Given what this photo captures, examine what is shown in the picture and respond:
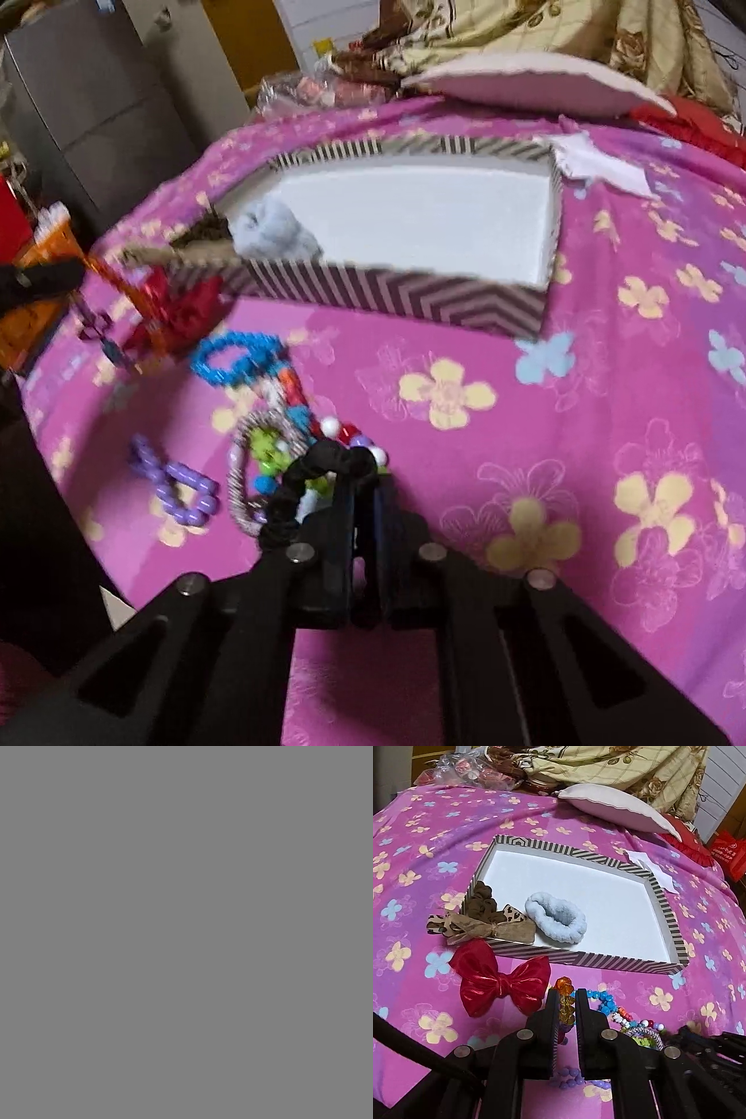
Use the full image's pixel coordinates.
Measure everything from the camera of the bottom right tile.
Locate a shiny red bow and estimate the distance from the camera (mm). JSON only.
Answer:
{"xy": [499, 981], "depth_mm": 203}

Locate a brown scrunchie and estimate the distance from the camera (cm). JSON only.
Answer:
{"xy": [482, 905], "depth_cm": 24.0}

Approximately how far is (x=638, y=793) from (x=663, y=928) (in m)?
0.877

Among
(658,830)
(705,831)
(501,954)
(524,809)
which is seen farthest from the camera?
(705,831)

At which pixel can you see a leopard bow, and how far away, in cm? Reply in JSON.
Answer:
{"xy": [478, 926], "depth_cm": 20.2}

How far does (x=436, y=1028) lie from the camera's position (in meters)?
0.170

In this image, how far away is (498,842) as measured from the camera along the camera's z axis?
35.0 centimetres

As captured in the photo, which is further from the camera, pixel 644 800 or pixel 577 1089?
pixel 644 800

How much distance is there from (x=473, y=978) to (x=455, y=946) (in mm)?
64

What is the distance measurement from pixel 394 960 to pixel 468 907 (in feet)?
0.406

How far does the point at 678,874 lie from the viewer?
554 mm

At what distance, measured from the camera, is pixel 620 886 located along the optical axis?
0.391 meters

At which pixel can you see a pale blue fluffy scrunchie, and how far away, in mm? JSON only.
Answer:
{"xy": [555, 915], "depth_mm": 259}

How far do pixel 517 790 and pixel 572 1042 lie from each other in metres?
0.943

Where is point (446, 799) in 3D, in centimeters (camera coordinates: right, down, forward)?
(-37.3, -43.9, 48.6)

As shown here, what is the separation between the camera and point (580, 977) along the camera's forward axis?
0.254 metres

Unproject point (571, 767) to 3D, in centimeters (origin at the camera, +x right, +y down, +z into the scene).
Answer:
(4.4, -78.7, 72.9)

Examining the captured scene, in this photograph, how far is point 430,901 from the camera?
0.855 feet

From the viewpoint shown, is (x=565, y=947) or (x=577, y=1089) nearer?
(x=577, y=1089)

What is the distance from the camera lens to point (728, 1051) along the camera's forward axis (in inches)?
5.96

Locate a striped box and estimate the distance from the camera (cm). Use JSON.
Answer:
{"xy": [584, 958], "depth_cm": 24.2}

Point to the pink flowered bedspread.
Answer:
[403, 853]

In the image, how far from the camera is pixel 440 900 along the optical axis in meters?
0.267
